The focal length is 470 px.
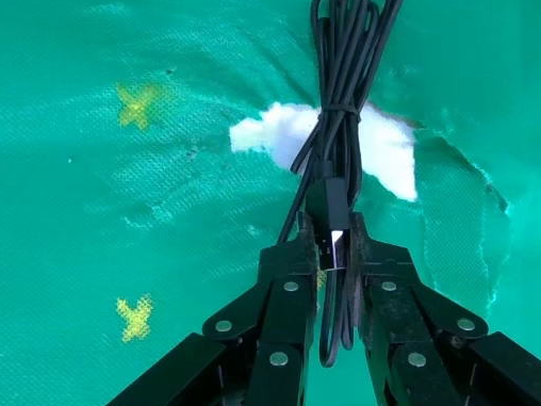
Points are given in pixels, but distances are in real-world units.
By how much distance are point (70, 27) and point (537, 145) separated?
0.632 feet

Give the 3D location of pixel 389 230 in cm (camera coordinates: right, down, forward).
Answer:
(4.8, 1.1, 18.6)

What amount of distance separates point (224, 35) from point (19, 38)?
7.1 cm

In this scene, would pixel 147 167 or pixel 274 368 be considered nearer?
pixel 274 368

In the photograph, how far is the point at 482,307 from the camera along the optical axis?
0.188 metres

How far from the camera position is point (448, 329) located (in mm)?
96

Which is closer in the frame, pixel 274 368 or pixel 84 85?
pixel 274 368

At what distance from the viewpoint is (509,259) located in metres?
0.192

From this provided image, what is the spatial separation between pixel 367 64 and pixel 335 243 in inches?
2.63

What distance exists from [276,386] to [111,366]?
0.105 meters

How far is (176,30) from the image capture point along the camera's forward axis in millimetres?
177

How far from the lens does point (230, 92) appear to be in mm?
179

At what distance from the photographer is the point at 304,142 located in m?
0.181

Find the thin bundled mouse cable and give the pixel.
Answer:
(351,44)

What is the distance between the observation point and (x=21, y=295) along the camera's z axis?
162 millimetres

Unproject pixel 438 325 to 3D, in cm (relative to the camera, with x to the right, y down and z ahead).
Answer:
(3.6, 2.7, 9.8)

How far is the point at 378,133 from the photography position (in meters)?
0.188
